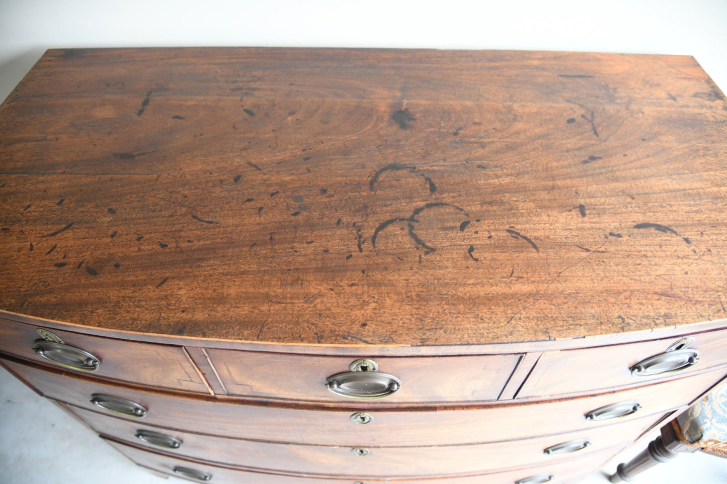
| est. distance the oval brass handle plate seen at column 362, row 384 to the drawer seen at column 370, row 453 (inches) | 10.1 |
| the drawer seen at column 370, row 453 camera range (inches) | 33.8 |
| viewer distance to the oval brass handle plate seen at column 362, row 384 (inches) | 26.1 |
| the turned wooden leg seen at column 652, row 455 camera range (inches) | 40.5 |
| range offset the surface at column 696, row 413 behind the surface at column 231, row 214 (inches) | 9.5 |
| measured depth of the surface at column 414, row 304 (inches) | 23.3 |
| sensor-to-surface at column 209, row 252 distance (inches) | 25.3 |
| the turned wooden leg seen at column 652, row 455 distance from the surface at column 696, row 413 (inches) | 6.2 |
